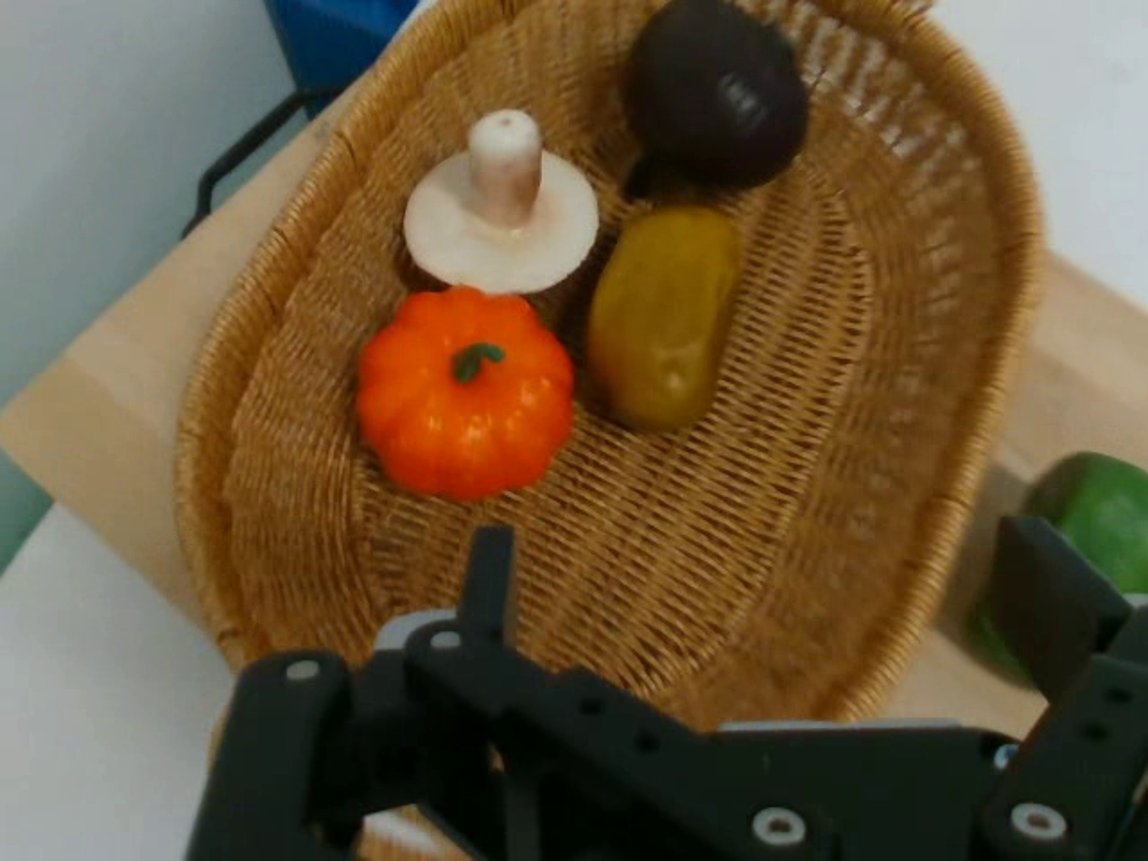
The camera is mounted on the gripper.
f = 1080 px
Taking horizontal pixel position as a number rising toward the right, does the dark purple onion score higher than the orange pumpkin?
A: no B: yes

B

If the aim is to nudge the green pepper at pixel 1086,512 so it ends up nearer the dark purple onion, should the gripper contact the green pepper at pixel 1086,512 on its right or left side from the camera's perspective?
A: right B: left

A

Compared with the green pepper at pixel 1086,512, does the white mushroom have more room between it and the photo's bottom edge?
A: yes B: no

A

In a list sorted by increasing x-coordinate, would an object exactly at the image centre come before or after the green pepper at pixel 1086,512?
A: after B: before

B

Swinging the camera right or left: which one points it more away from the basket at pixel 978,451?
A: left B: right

A

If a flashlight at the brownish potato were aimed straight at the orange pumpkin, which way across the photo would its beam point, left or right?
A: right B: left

B

